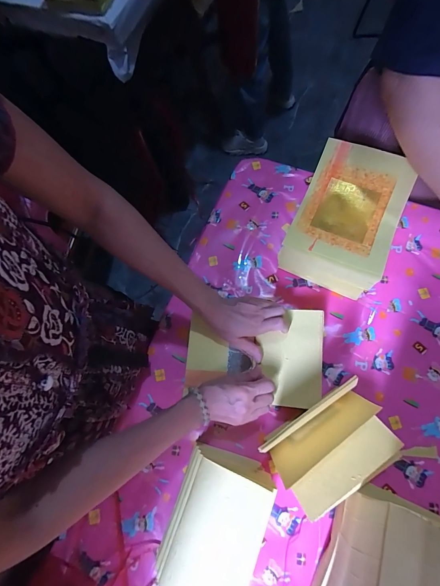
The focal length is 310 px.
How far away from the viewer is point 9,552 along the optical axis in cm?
27.1

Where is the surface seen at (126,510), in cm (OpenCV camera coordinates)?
(-15.5, 36.7, 51.8)

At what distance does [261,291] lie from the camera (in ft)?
2.009

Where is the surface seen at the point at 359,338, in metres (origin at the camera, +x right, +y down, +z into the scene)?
(0.263, 0.085, 0.554)

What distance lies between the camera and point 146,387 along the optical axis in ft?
1.880

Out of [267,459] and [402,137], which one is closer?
[402,137]

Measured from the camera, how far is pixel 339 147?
525mm

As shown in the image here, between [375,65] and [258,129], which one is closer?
[375,65]

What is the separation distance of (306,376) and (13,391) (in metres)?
0.392

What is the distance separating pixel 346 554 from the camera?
0.395m

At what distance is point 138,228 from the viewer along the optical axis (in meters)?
0.410

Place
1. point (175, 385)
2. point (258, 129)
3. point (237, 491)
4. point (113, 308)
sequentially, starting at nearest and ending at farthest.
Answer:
1. point (237, 491)
2. point (113, 308)
3. point (175, 385)
4. point (258, 129)

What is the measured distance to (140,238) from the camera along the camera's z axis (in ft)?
1.348

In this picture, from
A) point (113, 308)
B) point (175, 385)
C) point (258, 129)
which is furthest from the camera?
point (258, 129)

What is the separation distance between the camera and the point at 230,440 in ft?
1.747

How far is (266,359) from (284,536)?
0.283 metres

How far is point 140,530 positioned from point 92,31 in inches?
44.78

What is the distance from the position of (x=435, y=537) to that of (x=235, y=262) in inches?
19.52

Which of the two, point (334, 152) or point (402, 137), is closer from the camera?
point (402, 137)

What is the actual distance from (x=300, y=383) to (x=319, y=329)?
9.4cm

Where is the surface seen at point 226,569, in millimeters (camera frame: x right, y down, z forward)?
(10, 356, 386)

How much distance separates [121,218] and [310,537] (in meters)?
0.557

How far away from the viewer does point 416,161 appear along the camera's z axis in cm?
43.7
